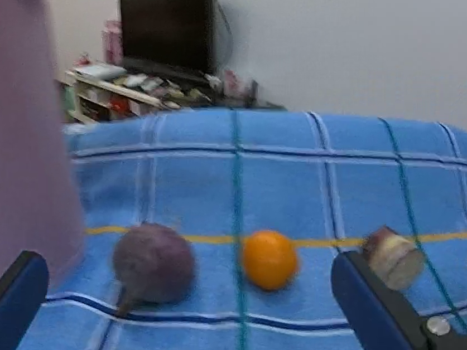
Operator: Project the centers of the purple fruit at (154, 264) and the orange at (270, 258) onto the image's horizontal axis. Which end of the resulting interval, left or right, comes from the purple fruit at (154, 264)?
A. left
B. right
Robot: A
Operator: In the camera view, does sliding the purple fruit at (154, 264) away from the orange at (270, 258) mean moving it right or left?
A. right
B. left
Robot: B
Operator: Cropping slivers off the image's lower edge, which object is lost sooner, the TV or the purple fruit at (154, 264)?
A. the purple fruit
B. the TV
Robot: A
